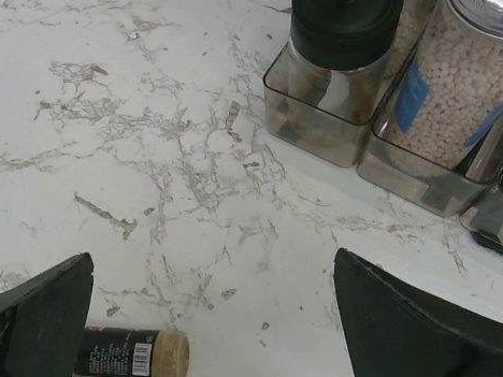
[request] What's the distance between the gripper's fingertips and the jar at (486, 42)?
[reply] From the end effector fingertips to the jar at (486, 42) it is 0.160 metres.
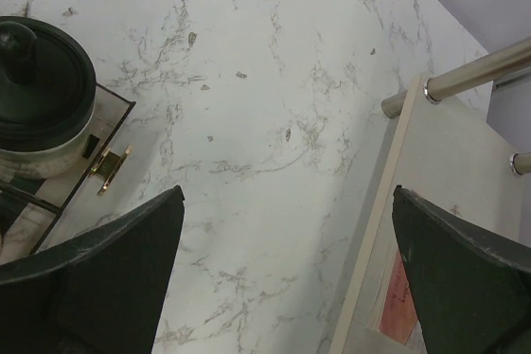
[request] What's the distance between the gripper's fingertips and the black-lidded jar?
[reply] From the end effector fingertips to the black-lidded jar it is 0.131 metres.
